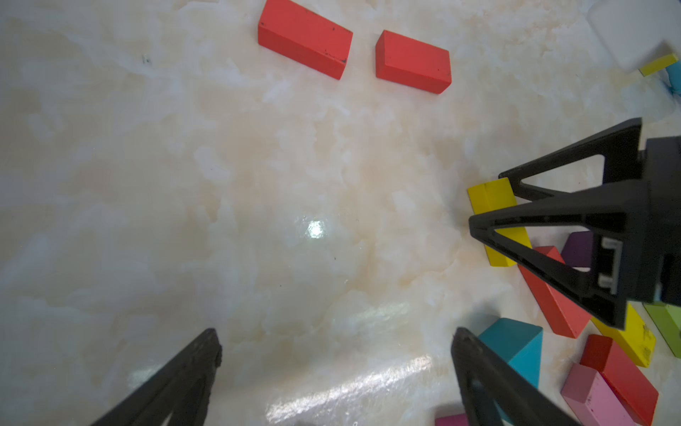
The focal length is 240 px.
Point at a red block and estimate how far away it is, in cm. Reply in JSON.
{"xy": [294, 31], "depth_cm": 15.5}
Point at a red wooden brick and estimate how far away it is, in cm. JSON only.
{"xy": [604, 355], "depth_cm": 18.5}
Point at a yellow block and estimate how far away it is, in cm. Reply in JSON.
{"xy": [490, 196], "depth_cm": 17.4}
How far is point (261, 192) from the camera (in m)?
0.144
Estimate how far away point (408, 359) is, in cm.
15.2
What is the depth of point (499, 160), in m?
0.210
